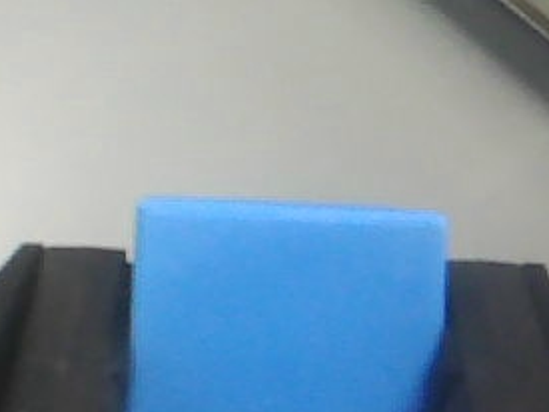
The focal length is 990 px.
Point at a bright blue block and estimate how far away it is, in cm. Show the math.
Location: (288, 333)
Opposite edges: (134, 362), (433, 372)
Size in pixels = sqrt((433 - 134)^2 + (372 - 362)^2) = 299 px
Physical size ≈ 3.1 cm
Distance from the camera = focal length * physical size / size in pixels = 990 * 3.1 / 299 = 10.3 cm
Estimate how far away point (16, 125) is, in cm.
111.1
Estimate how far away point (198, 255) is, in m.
0.10
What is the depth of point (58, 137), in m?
1.17
